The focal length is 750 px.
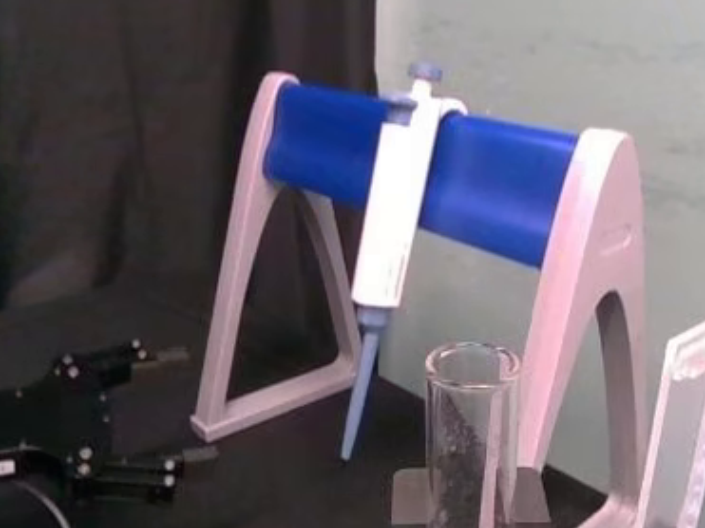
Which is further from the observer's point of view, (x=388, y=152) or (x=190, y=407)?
(x=190, y=407)

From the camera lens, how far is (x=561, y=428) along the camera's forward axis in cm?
96.1

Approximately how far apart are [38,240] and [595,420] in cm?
68.4

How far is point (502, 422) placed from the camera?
0.451 ft

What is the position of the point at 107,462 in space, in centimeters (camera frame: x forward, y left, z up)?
(40.6, 12.9, -10.5)

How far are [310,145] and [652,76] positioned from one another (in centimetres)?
40.2

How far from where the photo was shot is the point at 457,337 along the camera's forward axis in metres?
1.024

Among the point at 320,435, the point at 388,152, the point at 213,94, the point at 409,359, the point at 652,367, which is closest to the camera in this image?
the point at 388,152

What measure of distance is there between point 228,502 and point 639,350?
30.0cm

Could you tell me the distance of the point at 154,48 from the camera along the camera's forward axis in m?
0.839

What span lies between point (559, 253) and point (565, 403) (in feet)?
2.120

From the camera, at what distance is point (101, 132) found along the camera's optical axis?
833 mm

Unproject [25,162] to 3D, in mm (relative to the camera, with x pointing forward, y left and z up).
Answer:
(800, 338, 106)

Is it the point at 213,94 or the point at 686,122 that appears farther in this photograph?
the point at 213,94

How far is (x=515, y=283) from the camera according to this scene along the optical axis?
3.014 ft

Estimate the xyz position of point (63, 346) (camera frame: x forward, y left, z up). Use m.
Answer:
(0.742, 0.277, -0.080)

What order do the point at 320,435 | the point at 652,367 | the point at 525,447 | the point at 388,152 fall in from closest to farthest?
the point at 525,447
the point at 388,152
the point at 320,435
the point at 652,367

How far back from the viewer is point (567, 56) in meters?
0.786

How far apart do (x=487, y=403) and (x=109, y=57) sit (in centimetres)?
77.3

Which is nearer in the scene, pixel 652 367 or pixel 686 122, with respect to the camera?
pixel 686 122

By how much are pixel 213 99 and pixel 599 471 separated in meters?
0.664

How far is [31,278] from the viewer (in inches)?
33.06

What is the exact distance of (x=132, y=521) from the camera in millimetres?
510
